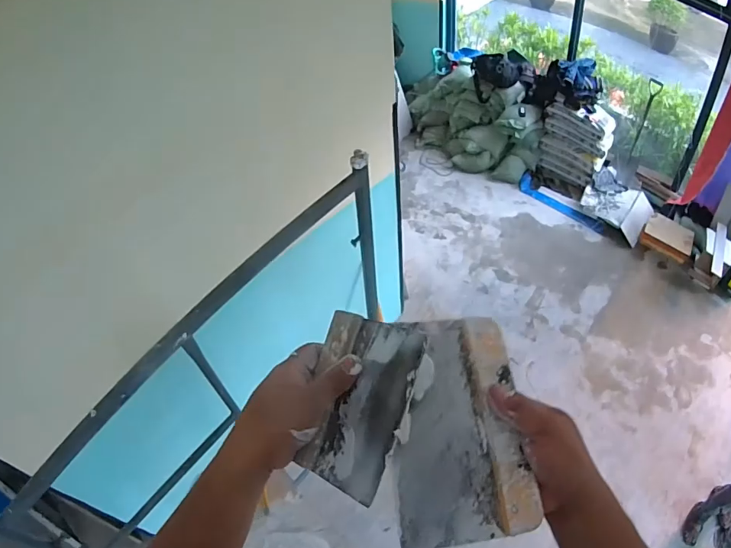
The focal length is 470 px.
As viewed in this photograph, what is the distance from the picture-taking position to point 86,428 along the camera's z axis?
74.5cm

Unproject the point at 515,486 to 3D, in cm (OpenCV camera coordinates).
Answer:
(12.0, 16.4, 32.8)

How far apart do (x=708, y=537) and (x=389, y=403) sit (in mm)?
2422

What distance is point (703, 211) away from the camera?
2.763 meters

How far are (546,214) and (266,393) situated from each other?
3.032m

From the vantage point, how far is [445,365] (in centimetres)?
39.4

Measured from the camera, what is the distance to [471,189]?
321.9cm

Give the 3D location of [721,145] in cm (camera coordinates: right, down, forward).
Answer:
(246.3, -101.5, 250.7)

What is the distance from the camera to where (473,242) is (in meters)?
2.945

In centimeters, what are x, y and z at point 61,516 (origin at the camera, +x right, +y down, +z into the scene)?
(-157.0, 116.4, 177.5)

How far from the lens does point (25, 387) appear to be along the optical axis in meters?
2.130

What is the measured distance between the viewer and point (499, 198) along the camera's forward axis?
3.248 meters

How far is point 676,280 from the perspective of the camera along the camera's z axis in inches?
98.82

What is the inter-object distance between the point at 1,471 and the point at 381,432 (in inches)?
50.94

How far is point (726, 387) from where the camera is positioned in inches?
83.12
